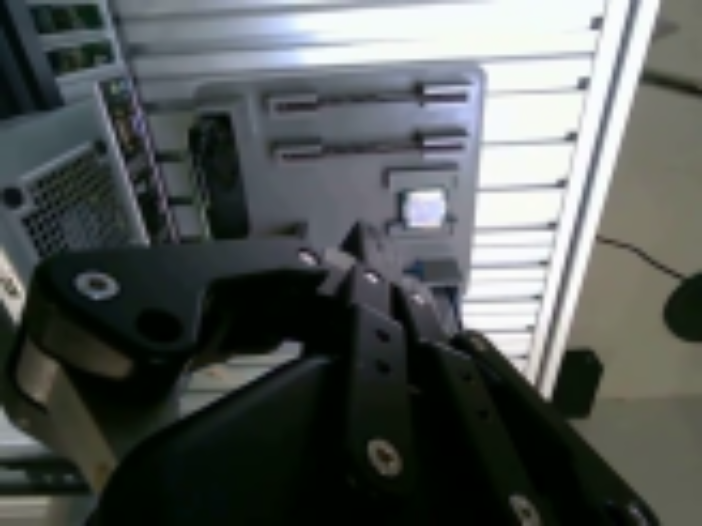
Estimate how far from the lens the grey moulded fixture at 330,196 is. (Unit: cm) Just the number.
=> 36.3
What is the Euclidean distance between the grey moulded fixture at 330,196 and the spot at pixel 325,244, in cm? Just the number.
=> 4.6
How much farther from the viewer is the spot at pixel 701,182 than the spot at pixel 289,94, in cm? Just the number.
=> 89.7
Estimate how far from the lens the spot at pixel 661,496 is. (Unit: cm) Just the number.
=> 142.7
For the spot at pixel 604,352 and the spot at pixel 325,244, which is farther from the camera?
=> spot at pixel 604,352
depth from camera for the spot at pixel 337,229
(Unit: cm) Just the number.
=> 37.9
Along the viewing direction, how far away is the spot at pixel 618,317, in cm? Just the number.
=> 146.1
